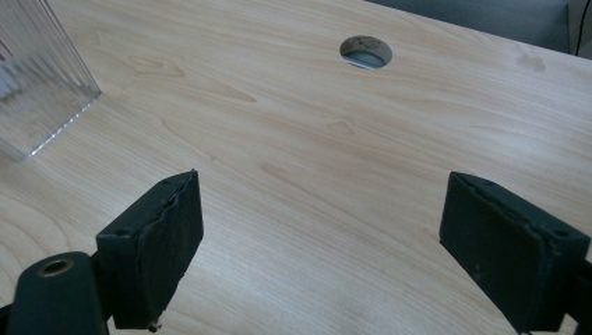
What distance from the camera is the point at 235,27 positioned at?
308 millimetres

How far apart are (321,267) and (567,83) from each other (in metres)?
0.28

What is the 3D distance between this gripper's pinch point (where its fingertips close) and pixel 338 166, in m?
0.11

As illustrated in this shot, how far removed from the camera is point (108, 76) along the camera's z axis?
266 mm

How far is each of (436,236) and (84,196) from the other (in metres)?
0.23

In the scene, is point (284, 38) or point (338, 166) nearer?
point (338, 166)

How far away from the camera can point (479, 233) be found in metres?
0.08

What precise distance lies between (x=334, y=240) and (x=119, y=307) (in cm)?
14.1

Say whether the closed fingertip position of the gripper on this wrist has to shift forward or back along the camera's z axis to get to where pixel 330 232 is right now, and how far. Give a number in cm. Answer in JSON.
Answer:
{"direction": "forward", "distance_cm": 8.2}

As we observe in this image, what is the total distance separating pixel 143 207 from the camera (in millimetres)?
74

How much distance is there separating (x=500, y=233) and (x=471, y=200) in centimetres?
1.2

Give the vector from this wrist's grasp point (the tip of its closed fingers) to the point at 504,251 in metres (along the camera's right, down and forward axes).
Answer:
(0.041, 0.014, -0.041)

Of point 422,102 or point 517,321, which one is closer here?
point 517,321

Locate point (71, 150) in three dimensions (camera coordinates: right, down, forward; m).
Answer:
(-0.166, -0.013, 0.223)

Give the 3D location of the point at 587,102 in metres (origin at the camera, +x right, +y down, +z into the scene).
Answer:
(0.253, -0.056, 0.263)

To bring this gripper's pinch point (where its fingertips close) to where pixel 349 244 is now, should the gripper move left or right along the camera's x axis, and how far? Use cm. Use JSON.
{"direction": "right", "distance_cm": 2.5}

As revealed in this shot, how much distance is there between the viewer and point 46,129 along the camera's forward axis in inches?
8.80

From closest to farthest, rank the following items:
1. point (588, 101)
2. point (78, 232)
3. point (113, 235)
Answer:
point (113, 235) → point (78, 232) → point (588, 101)

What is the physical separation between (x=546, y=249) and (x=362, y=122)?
0.624 ft

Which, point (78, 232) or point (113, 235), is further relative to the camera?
point (78, 232)

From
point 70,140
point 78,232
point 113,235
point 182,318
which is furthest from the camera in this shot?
point 70,140

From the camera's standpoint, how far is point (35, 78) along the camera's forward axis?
20.2cm

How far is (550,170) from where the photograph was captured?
0.22 metres

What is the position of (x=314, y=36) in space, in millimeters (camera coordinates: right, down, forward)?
(19, -130, 302)

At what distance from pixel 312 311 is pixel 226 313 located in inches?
1.86

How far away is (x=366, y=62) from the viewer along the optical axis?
295 mm

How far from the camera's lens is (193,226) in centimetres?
9.1
